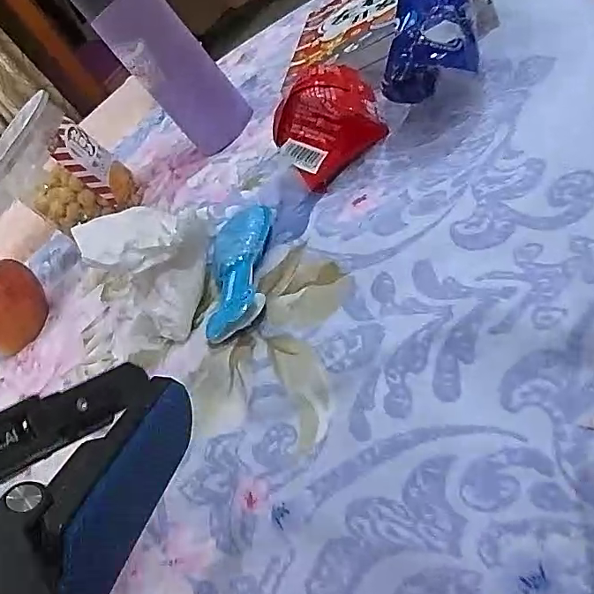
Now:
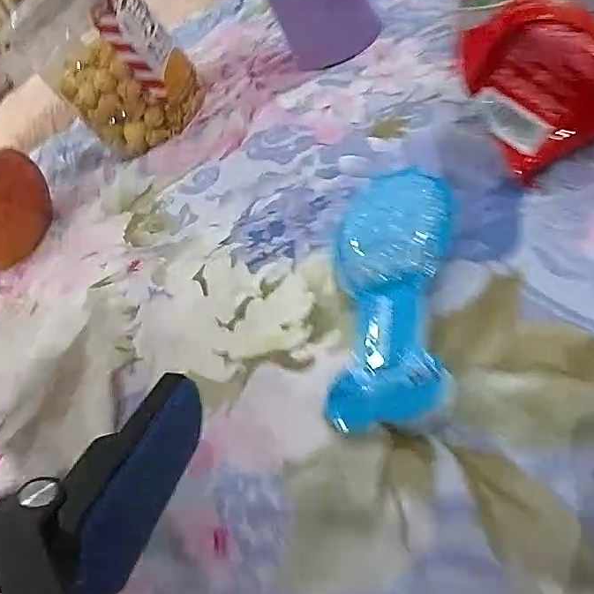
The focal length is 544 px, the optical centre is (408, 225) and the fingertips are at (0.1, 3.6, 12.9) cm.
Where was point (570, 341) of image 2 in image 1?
[320, 266]
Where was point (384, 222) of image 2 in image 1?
[232, 235]
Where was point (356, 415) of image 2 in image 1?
[215, 332]
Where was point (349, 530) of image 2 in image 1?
[217, 398]
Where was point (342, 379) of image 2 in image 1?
[209, 317]
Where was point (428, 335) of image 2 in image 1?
[254, 284]
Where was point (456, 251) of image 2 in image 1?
[276, 240]
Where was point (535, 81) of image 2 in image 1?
[315, 126]
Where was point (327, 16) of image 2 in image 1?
[209, 115]
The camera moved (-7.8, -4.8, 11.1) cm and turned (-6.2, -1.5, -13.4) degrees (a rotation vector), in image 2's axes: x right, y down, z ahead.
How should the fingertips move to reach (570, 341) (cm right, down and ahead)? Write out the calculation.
Same point in image 1: (320, 266)
Lens distortion: small
With the camera's turn undone = (320, 266) rotated by (6.2, 1.5, 13.4) degrees = (334, 188)
Disparity in x = 334 − 570 = -236 px
Pixels from centre = 334 − 408 = -74 px
Depth = (focal length × move right − pixels from centre × move ahead) / disparity = (544 × (-7.8) − (-74) × 11.1) / (-236) = (-4243.2 − (-821.4)) / (-236) = -3421.8 / (-236) = 14.5 cm
Right of the camera ≈ 4.5 cm
Down from the camera ≈ 3.2 cm
From the fingertips = (right, down, depth) − fingertips = (4.5, 3.2, 14.5) − (0.1, 3.6, 12.9) = (4.4, -0.4, 1.6) cm
Between the fingers? no
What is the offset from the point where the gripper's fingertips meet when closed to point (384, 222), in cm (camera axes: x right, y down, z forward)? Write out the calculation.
Same point in image 1: (232, 235)
Lens distortion: too large to triangulate
Estimated depth ≈ 18.5 cm
Right of the camera = (x − centre x) × depth / focal length = (384 − 408) × 18.5 / 544 = -0.8 cm
Down from the camera = (y − centre y) × depth / focal length = (222 − 225) × 18.5 / 544 = -0.1 cm
From the fingertips = (right, down, depth) − fingertips = (-0.8, -0.1, 18.5) − (0.1, 3.6, 12.9) = (-0.9, -3.7, 5.6) cm
Between the fingers? no
